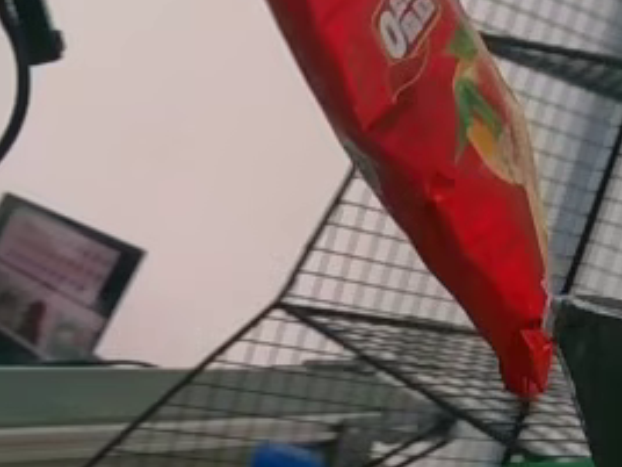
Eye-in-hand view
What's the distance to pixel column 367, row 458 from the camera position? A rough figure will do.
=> 29 inches.
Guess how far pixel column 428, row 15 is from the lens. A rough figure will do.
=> 6 inches.
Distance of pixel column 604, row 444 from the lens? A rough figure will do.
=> 4 inches.
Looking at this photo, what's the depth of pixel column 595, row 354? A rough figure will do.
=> 4 inches.
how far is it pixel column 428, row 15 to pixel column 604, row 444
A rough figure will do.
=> 3 inches.
